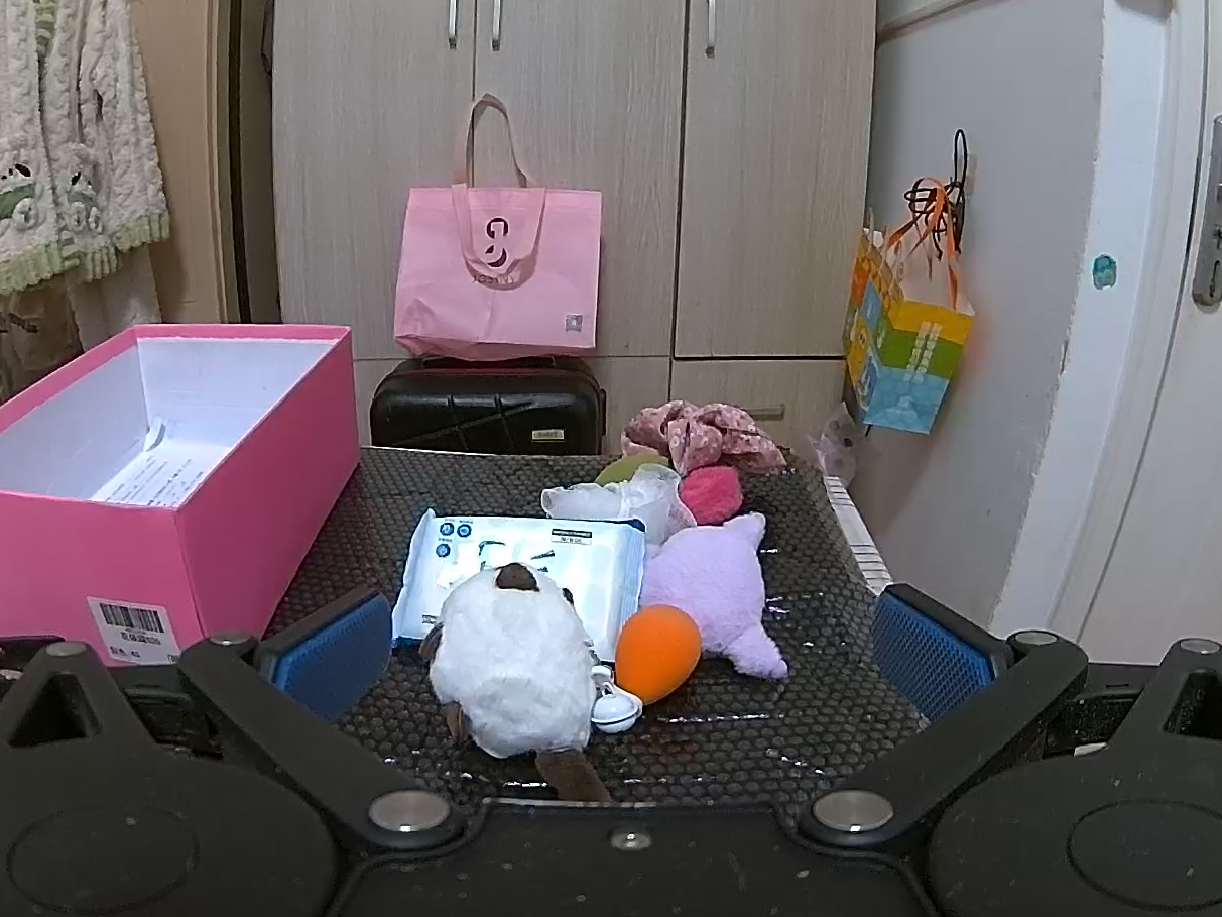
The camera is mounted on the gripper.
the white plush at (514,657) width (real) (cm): 6.9
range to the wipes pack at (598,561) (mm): 394
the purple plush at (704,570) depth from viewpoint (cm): 39.5
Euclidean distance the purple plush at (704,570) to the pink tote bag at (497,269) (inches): 33.5
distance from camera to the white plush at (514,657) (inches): 11.7
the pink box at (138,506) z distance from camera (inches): 10.9
